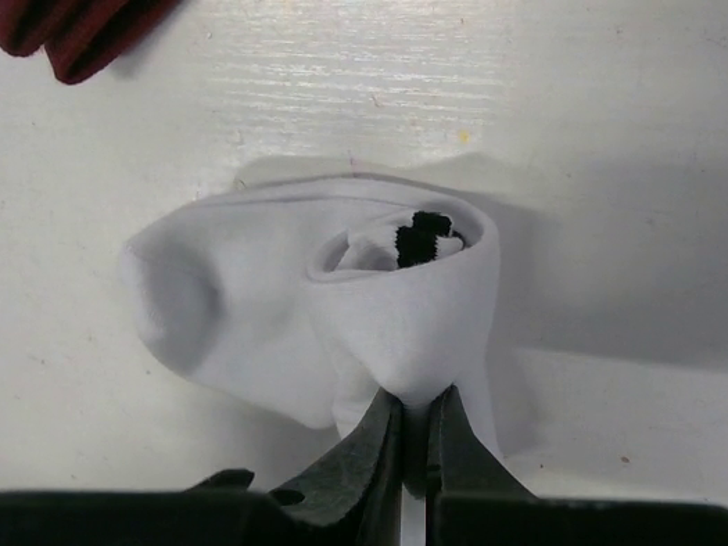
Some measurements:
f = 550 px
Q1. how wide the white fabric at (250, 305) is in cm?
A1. 10.4 centimetres wide.

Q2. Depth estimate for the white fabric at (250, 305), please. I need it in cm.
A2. I'd estimate 17.0 centimetres.

